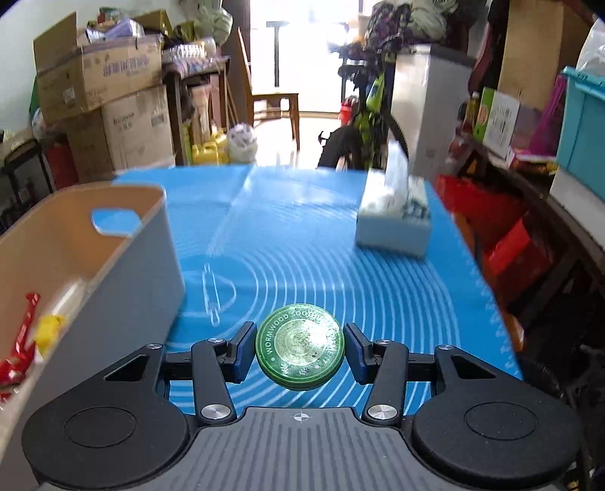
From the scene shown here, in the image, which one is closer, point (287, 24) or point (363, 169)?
point (363, 169)

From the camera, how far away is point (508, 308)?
656mm

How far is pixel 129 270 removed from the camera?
16.2cm

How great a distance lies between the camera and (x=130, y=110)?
2.545 ft

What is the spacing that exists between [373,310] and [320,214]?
7.12 inches

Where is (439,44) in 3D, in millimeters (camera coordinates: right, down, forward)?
(930, -1487, 1285)

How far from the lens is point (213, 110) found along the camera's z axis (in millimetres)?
1561

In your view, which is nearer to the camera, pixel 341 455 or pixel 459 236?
pixel 341 455

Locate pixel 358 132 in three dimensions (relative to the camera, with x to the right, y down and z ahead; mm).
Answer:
(167, -388, 746)

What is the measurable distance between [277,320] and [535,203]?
0.77 metres

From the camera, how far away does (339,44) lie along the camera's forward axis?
38.21 inches

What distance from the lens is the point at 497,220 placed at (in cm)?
78.4

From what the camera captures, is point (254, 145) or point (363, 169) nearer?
point (363, 169)

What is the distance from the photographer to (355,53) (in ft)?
3.27

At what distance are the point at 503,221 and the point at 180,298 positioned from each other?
0.97 meters

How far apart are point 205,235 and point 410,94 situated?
1478 mm

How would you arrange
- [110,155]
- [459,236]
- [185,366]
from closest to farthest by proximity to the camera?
1. [185,366]
2. [459,236]
3. [110,155]

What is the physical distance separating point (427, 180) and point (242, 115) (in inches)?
52.28

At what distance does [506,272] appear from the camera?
0.65 m

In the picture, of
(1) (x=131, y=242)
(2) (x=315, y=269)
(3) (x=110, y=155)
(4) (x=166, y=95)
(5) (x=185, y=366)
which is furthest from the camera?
(4) (x=166, y=95)

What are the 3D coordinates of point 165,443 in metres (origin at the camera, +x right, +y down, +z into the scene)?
(-0.027, 0.035, 0.044)

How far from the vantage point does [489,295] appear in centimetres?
28.1

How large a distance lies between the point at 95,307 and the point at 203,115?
1.63 m
